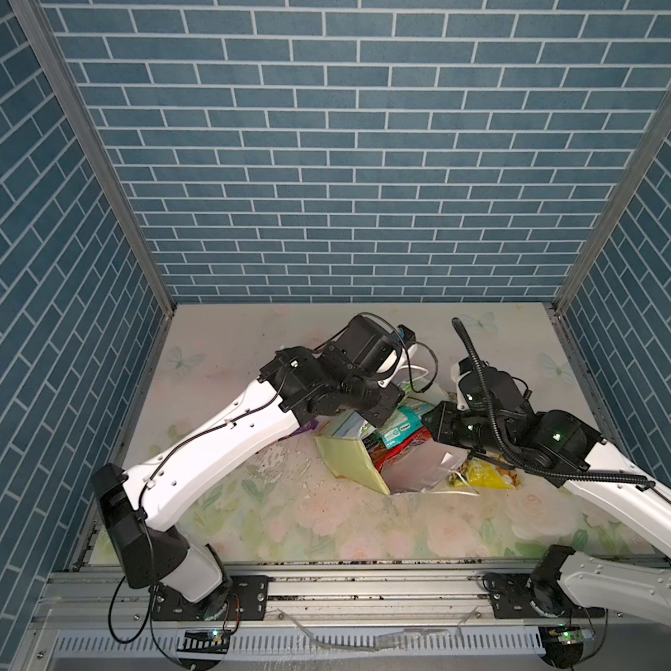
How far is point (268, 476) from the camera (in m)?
0.91
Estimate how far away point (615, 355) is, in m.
1.03
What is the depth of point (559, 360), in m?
1.12
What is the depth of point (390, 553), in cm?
80.7
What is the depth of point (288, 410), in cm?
44.7
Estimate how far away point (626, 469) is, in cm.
47.2
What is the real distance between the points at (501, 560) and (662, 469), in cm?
40.1
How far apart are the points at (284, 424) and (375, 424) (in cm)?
19.2
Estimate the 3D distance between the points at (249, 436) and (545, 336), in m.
1.01
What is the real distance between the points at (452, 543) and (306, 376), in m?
0.57
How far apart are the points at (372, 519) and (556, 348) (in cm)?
70.4
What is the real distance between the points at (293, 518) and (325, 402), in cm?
48.8
